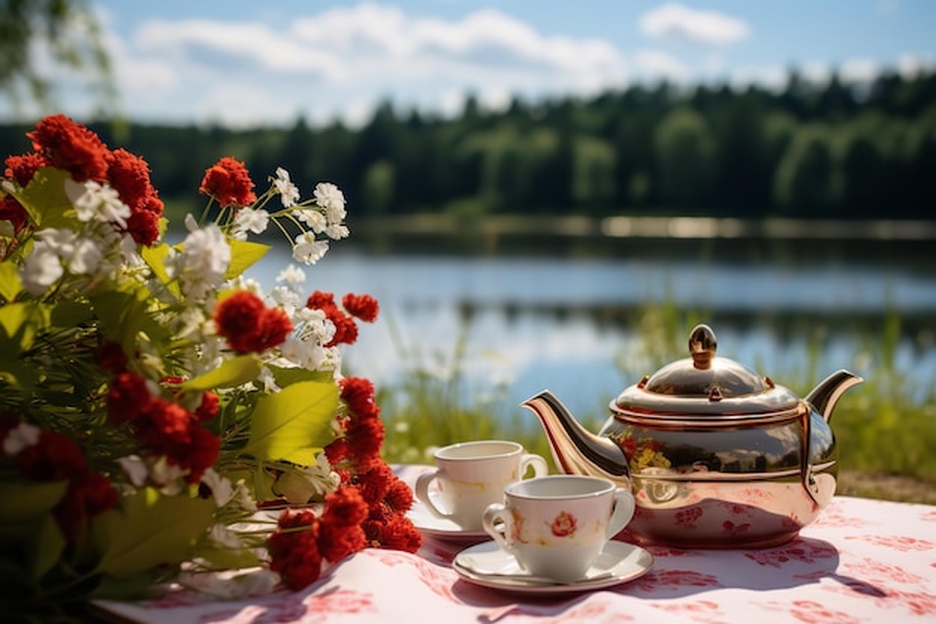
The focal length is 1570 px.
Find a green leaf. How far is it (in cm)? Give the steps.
Location: (150, 531)
Endpoints: (97, 549), (213, 509)
Span in pixels = √((213 − 97)² + (549 − 509)²) = 123 px
Actual span ≈ 7.8 cm
Distance from the camera = focal length × actual span / span in pixels = 1570 × 7.8 / 123 = 99.6 cm
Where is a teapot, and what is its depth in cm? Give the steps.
Location: (707, 451)
Endpoints: (546, 433), (836, 463)
Span in pixels = √((836 − 546)² + (463 − 433)²) = 292 px
Actual span ≈ 21.9 cm
Distance from the camera = focal length × actual span / span in pixels = 1570 × 21.9 / 292 = 117.8 cm
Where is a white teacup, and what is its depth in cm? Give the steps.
Location: (558, 522)
Endpoints: (491, 534), (633, 509)
Span in pixels = √((633 − 491)² + (534 − 509)²) = 144 px
Actual span ≈ 9.8 cm
Distance from the camera = focal length × actual span / span in pixels = 1570 × 9.8 / 144 = 106.8 cm
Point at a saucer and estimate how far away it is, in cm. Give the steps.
Location: (516, 581)
Endpoints: (455, 570), (652, 564)
Span in pixels = √((652 − 455)² + (570 − 564)²) = 197 px
Actual span ≈ 13.9 cm
Distance from the camera = focal length × actual span / span in pixels = 1570 × 13.9 / 197 = 110.8 cm
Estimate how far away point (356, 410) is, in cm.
115.2
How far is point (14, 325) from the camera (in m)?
1.03
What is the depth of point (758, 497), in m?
1.17
